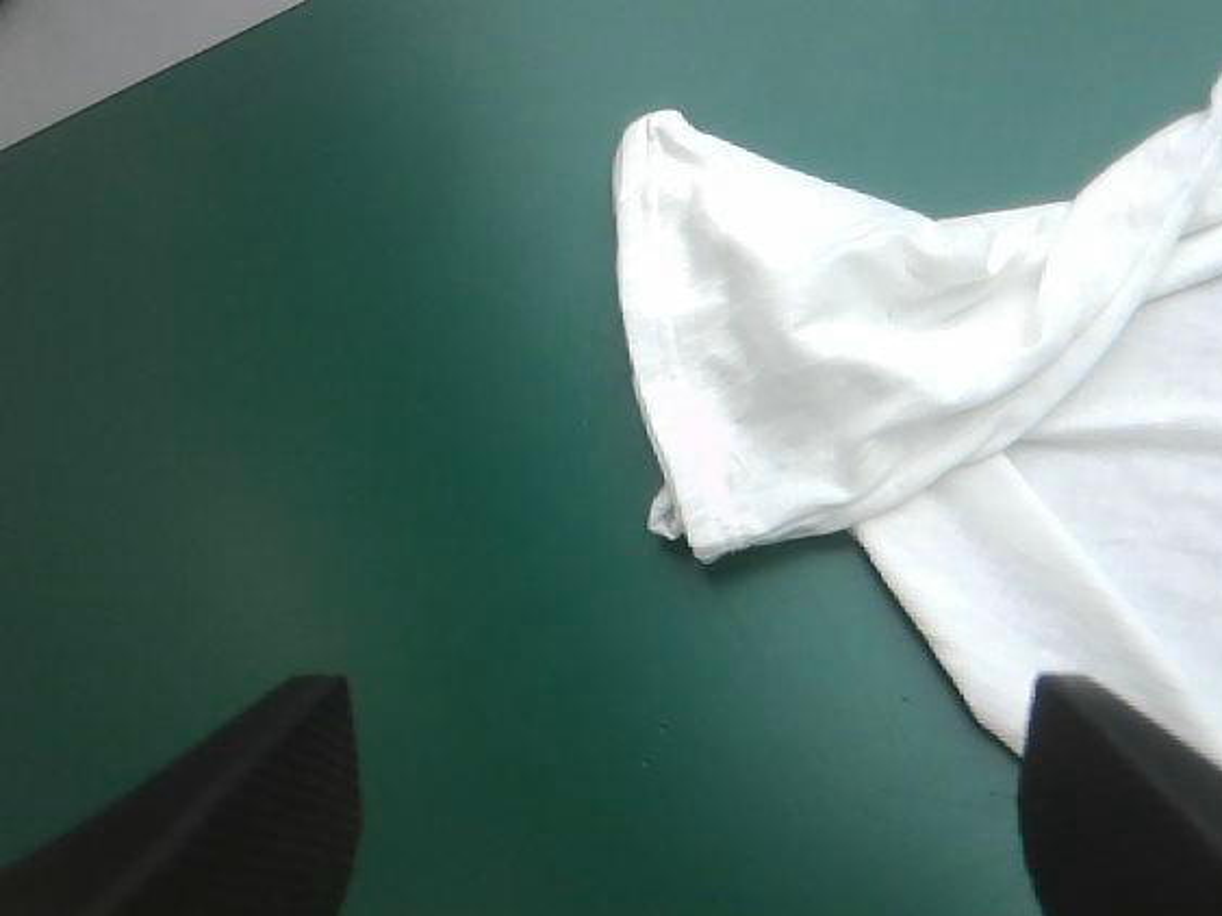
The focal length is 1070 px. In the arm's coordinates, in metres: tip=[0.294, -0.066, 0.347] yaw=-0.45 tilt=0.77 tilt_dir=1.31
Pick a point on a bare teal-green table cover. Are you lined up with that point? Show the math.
Bare teal-green table cover: at (328, 435)
Going straight down, the gripper lands at: (846, 855)
Gap right in the picture ≈ -0.209 m
Gap up in the picture ≈ 0.180 m
Picture right, in the arm's axes = (cos(yaw), sin(yaw)) = (cos(-0.45), sin(-0.45)) = (0.900, -0.435)
Picture up, in the arm's axes = (-sin(yaw), cos(yaw)) = (0.435, 0.900)
Move = gap right * picture right + gap up * picture up = -0.209 * (0.900, -0.435) + 0.180 * (0.435, 0.900) = (-0.110, 0.253) m
Goal = tip + move = (0.294, -0.066) + (-0.110, 0.253) = (0.184, 0.187) m
Length of the move = sqrt((-0.110)^2 + 0.253^2) = 0.276 m
Lined up (within 0.02 m)? 0.276 >= 0.02, so no
